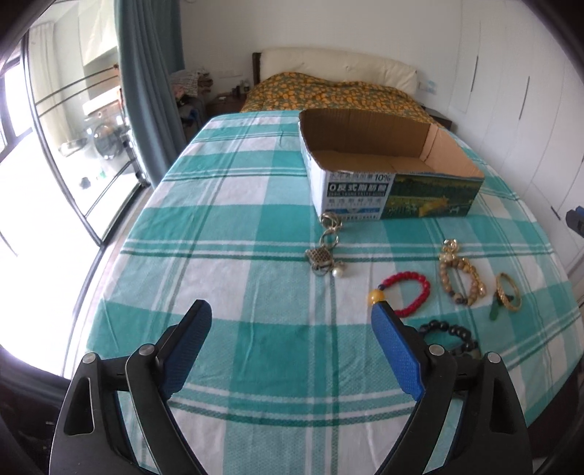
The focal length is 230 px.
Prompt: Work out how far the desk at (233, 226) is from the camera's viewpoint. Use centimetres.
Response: 29

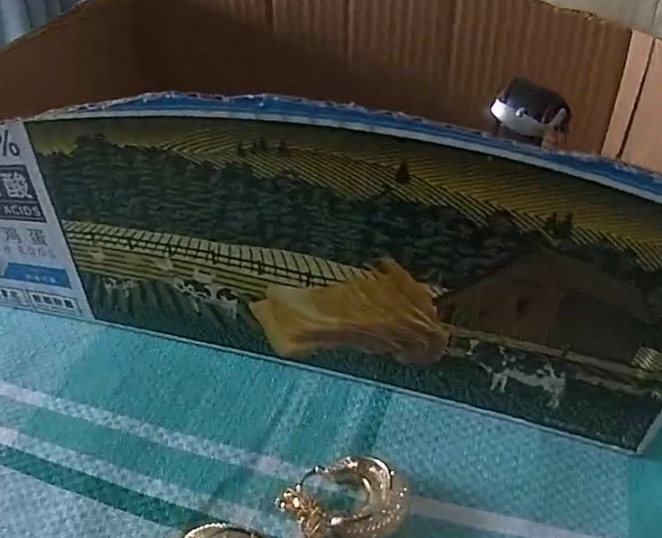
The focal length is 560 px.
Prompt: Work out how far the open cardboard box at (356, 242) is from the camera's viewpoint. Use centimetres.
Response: 13

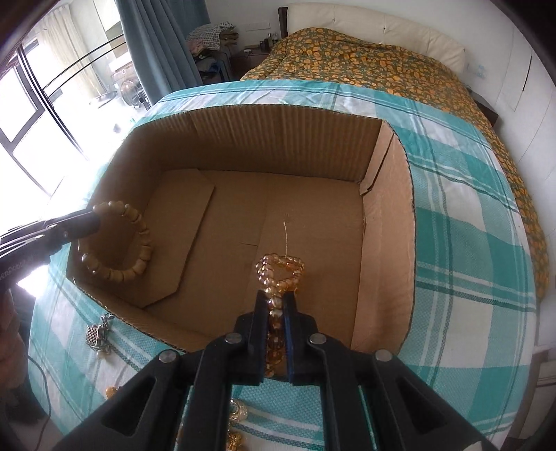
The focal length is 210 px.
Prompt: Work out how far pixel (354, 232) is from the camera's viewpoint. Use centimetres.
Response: 20

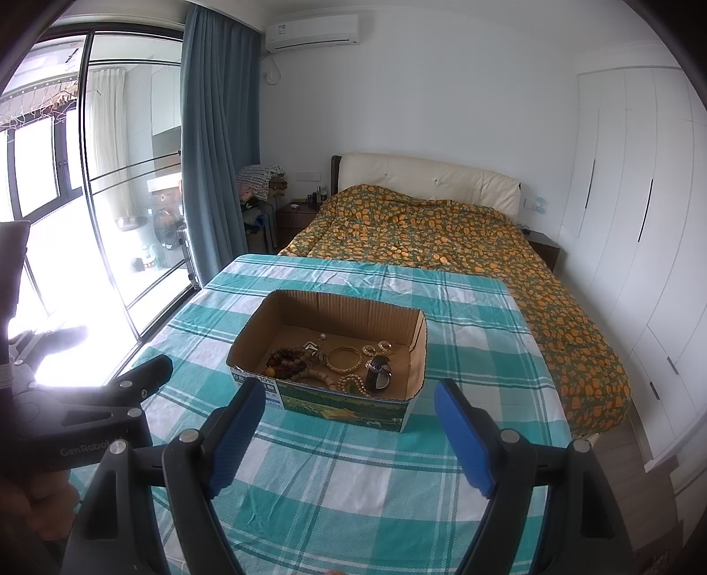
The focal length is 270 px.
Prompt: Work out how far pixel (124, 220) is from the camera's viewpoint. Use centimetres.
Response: 207

